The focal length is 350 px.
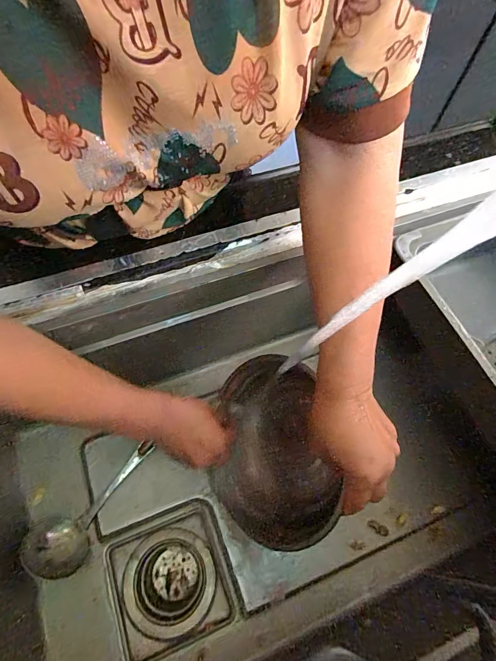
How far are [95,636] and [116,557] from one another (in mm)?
73

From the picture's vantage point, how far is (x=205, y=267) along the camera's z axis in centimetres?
35.9

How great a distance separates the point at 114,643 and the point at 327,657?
0.232m

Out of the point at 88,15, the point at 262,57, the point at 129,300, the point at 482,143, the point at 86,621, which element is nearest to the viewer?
the point at 88,15

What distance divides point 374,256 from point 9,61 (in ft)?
0.772

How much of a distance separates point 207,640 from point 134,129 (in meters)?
0.501

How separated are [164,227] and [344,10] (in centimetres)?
20.6

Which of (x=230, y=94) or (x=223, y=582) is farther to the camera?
(x=223, y=582)

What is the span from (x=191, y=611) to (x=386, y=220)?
469mm

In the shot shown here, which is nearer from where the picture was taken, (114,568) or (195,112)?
(195,112)

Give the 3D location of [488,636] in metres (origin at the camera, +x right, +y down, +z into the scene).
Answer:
(0.227, 0.289, 0.335)

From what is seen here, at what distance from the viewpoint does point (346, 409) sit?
11.73 inches

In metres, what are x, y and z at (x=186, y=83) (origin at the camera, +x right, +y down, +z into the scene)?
(-0.031, -0.123, 0.177)

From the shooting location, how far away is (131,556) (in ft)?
1.424

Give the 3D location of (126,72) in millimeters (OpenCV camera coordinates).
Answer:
(-56, -119, 163)

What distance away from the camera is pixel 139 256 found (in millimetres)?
346

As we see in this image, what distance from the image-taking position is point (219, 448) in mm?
385

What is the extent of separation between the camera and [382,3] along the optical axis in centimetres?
18.3

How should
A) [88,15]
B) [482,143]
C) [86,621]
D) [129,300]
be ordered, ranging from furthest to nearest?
1. [482,143]
2. [86,621]
3. [129,300]
4. [88,15]

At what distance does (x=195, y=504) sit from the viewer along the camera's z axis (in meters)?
0.454

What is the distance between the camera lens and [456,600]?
366mm

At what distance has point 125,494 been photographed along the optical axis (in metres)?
0.434

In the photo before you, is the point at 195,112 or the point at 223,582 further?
the point at 223,582
